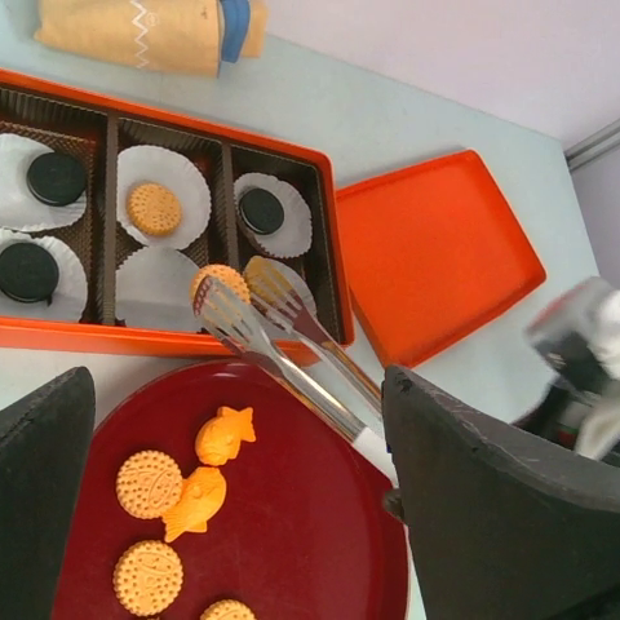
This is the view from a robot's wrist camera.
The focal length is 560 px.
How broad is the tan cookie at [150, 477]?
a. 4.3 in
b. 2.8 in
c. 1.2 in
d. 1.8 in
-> d. 1.8 in
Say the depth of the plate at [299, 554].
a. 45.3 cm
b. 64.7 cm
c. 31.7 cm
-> a. 45.3 cm
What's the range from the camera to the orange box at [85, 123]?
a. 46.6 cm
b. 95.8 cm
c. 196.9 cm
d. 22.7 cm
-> a. 46.6 cm
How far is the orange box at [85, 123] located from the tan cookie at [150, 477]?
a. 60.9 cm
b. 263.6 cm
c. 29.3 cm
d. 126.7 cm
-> c. 29.3 cm
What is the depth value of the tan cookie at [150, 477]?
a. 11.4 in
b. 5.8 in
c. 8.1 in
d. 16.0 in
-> d. 16.0 in
